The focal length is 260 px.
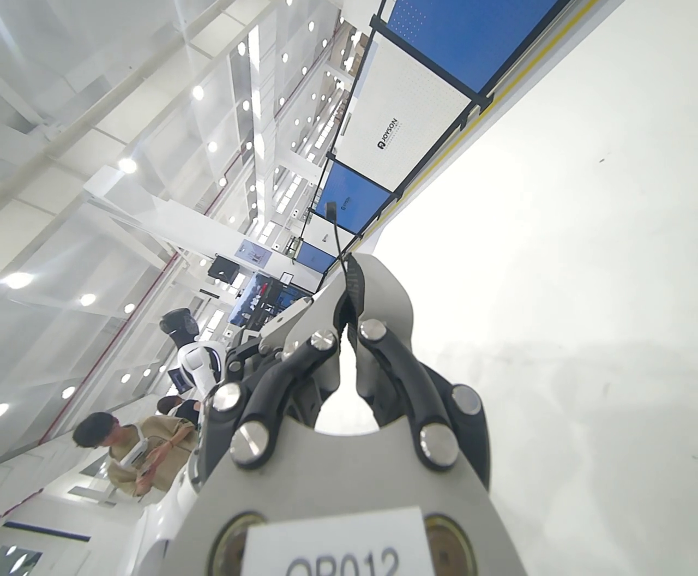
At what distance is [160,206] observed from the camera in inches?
156.40

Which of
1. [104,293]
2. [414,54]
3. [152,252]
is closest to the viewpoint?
[414,54]

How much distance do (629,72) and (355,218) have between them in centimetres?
373.0

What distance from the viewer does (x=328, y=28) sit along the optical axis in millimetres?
6036

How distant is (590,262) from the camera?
0.172m

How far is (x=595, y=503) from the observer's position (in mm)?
117

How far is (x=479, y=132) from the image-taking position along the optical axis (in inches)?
75.01

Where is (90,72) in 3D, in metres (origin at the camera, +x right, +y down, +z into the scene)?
(-3.507, -2.689, 3.182)

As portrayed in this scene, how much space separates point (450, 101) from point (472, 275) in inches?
96.31

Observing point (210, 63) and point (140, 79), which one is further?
point (210, 63)

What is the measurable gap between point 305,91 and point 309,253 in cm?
441.8

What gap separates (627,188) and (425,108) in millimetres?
2537

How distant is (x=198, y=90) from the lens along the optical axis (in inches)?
170.32

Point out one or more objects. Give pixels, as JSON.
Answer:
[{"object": "thin black zip tie", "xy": [332, 226]}]

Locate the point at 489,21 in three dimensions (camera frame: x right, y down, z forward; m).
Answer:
(0.895, -1.669, 1.614)

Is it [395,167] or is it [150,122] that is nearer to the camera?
[395,167]

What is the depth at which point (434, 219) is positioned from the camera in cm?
44.6

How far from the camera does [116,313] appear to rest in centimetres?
499.5
